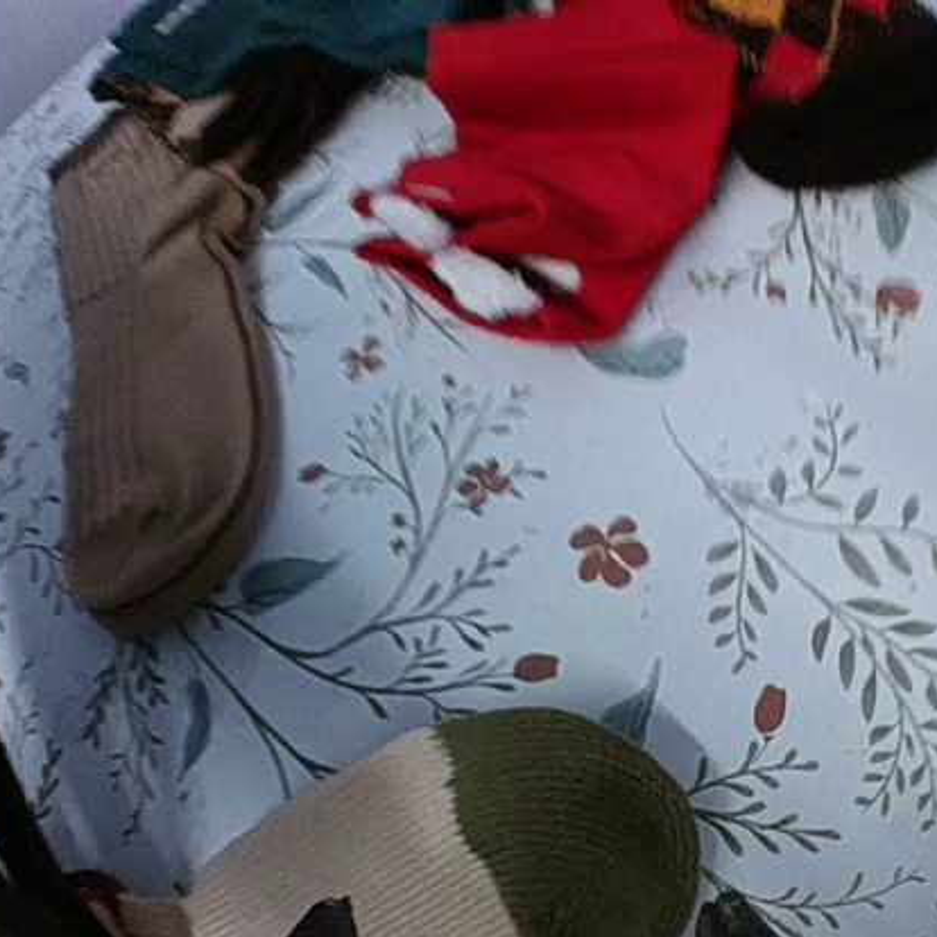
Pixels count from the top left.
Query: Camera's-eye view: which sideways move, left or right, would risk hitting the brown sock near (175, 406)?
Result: left
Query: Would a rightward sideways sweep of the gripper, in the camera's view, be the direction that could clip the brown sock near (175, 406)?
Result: no
